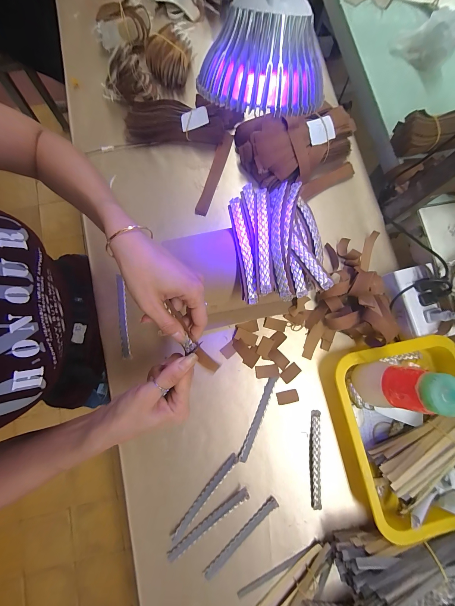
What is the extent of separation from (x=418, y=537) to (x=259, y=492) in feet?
0.70

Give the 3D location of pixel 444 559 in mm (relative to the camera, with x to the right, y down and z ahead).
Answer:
(277, 327, 302)

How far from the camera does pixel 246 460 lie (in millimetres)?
361

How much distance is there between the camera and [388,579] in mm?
290

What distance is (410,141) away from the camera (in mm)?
379

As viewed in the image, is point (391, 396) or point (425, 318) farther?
point (425, 318)

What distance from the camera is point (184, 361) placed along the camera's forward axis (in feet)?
0.84

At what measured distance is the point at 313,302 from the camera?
405 mm

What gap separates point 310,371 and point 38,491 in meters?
1.31

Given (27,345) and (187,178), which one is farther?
(187,178)

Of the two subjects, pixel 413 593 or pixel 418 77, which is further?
pixel 418 77

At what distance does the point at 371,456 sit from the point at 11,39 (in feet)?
4.31

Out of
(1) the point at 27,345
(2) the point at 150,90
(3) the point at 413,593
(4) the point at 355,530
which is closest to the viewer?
(1) the point at 27,345

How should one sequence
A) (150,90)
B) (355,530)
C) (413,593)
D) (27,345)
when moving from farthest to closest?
(150,90)
(355,530)
(413,593)
(27,345)

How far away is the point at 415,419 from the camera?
0.36m

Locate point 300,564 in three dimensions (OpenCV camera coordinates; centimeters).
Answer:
(10.5, 37.6, 34.0)

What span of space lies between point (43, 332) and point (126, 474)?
25.1 centimetres

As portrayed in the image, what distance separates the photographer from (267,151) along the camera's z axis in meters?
0.38

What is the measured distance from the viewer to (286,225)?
0.28 m

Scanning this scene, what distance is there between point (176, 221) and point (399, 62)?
0.53 metres

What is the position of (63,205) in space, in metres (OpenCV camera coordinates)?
(-0.767, -0.456, 1.111)

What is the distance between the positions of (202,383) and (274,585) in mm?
294

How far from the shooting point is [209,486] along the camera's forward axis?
353 mm
